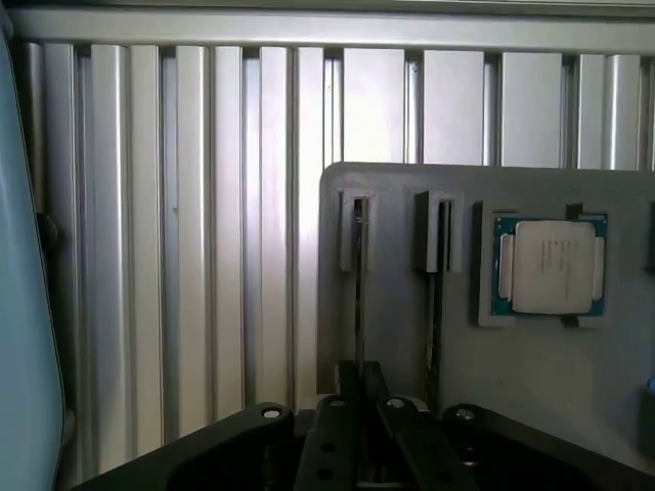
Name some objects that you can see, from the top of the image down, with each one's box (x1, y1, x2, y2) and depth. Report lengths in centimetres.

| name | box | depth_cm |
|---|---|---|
| light blue plastic panel | [0, 40, 64, 491] | 16.2 |
| gray plastic tray | [317, 164, 655, 473] | 19.9 |
| computer processor chip | [492, 217, 607, 315] | 18.2 |

